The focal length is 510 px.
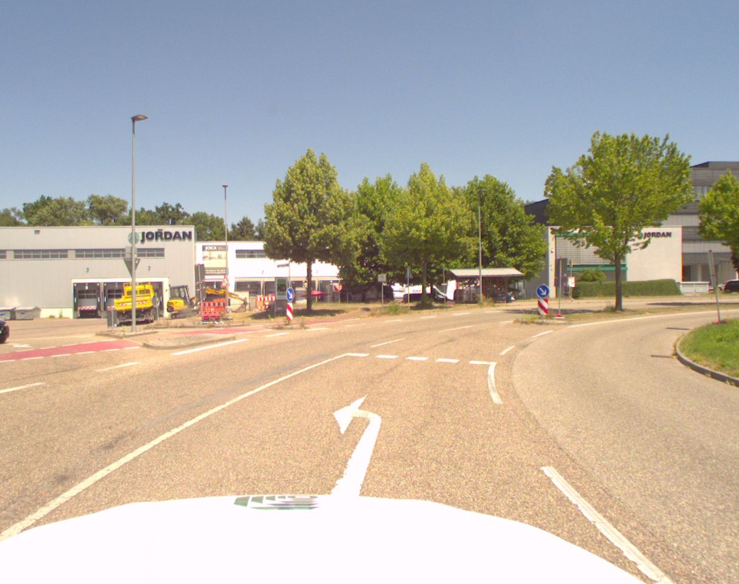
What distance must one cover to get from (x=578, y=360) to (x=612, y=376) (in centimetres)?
265

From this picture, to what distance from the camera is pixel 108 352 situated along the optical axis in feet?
43.7

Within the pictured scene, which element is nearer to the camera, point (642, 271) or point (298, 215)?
point (298, 215)

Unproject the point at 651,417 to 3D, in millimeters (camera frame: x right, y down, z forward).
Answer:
(3482, 1589, 7430)

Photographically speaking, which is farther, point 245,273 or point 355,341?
point 245,273

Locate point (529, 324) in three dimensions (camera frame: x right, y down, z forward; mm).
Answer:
(6780, 1427, 24789)

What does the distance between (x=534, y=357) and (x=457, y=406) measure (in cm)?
688

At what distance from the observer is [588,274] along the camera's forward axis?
5200 cm

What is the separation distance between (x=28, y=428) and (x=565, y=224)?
1144 inches

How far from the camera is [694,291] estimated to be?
181 ft

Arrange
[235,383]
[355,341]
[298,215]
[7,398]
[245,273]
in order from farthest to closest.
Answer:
[245,273] → [298,215] → [355,341] → [235,383] → [7,398]

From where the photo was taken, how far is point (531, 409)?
7.68 meters

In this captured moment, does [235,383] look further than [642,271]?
No

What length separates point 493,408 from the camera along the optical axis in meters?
7.62

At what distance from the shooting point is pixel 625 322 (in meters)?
26.1

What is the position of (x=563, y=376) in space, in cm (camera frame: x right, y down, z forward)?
(355, 160, 1074)

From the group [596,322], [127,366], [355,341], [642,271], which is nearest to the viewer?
[127,366]

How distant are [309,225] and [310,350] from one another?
17.2 m

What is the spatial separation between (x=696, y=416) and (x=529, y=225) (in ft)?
137

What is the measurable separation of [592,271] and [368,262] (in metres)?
21.5

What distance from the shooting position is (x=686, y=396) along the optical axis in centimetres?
901

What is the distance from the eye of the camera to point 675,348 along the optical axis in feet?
54.0

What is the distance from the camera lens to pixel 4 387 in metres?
7.77
